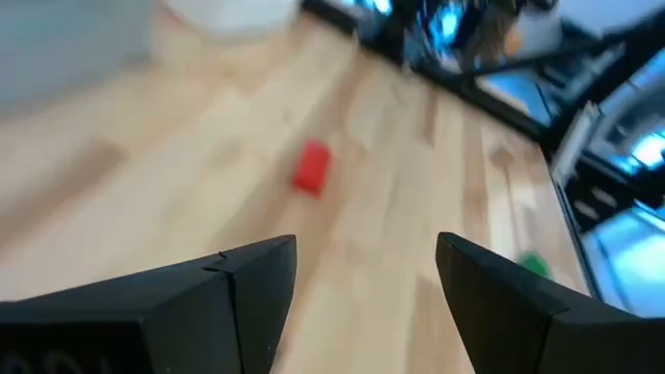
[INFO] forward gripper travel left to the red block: 8.3 inches
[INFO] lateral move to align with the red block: Left by 1.4 inches
